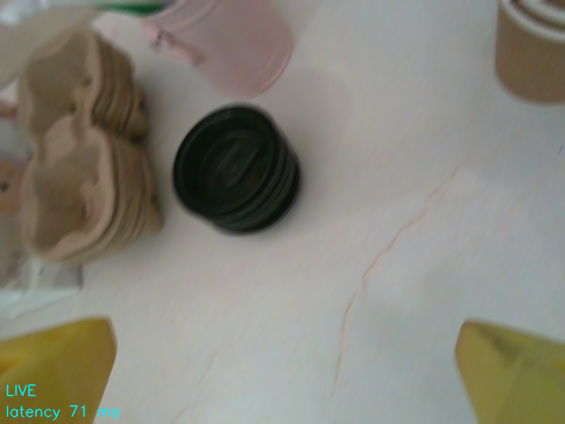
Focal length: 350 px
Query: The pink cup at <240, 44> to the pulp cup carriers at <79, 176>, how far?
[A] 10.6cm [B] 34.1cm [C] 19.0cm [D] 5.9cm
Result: [C] 19.0cm
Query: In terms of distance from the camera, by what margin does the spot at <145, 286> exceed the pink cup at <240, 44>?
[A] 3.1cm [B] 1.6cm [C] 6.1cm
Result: [C] 6.1cm
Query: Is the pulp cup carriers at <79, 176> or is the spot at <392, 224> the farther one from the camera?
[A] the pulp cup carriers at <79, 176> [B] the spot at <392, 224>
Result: [A] the pulp cup carriers at <79, 176>
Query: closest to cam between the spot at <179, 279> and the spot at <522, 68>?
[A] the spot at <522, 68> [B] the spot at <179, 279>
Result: [A] the spot at <522, 68>
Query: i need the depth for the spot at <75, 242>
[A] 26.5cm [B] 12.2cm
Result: [A] 26.5cm
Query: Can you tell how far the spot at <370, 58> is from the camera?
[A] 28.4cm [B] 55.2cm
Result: [A] 28.4cm
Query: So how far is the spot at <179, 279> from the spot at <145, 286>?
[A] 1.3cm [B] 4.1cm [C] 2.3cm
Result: [B] 4.1cm
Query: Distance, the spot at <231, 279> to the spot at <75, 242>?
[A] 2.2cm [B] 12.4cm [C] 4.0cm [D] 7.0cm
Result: [B] 12.4cm
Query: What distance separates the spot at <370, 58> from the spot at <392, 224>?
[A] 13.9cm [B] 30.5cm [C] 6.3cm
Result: [A] 13.9cm
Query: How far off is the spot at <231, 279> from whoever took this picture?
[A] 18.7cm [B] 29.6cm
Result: [B] 29.6cm
